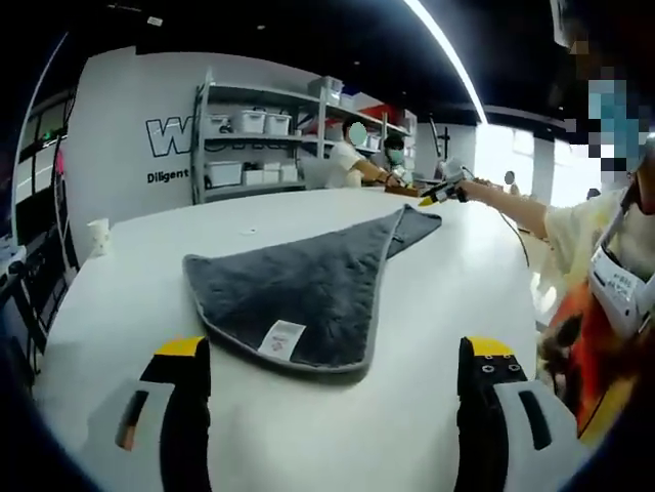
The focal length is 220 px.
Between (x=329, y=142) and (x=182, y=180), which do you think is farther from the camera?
(x=329, y=142)

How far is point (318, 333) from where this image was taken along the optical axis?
0.194m

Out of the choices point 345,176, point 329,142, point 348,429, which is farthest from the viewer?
point 329,142

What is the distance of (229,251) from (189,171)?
240.3 cm

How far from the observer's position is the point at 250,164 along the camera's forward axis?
102.70 inches

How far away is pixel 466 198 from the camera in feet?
1.939

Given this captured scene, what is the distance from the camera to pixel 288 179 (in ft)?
8.861

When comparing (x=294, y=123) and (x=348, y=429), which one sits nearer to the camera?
(x=348, y=429)

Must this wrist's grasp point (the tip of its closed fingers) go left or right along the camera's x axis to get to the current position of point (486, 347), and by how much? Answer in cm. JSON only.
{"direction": "right", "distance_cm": 8.1}

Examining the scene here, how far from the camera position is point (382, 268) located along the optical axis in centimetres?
33.7

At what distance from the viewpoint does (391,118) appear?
4.535 meters

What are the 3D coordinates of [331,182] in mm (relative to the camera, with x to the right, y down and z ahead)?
(-9, -531, 1797)

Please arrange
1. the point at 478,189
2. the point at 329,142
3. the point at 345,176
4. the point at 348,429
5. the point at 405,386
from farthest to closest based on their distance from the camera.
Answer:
the point at 329,142 > the point at 345,176 > the point at 478,189 > the point at 405,386 > the point at 348,429

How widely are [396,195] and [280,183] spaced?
5.382 feet

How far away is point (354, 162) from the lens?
162.3 centimetres

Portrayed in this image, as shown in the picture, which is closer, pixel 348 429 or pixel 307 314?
pixel 348 429

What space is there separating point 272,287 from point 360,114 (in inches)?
135.29

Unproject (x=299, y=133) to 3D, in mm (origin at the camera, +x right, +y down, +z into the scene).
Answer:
(-438, -1490, 2609)

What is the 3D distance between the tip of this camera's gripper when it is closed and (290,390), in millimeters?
73

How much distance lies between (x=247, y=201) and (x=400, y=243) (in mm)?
762

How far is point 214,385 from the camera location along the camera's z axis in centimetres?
13.1

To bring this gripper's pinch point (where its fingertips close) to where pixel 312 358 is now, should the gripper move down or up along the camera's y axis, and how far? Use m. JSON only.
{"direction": "down", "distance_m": 0.044}

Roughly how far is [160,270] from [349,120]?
1.941 metres

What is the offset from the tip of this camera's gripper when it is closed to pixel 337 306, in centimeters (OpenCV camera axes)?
(0.8, 1.8, 11.2)

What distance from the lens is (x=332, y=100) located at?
254.8cm

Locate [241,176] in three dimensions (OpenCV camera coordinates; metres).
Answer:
(-1.082, -0.814, 2.328)

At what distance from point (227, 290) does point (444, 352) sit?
256mm
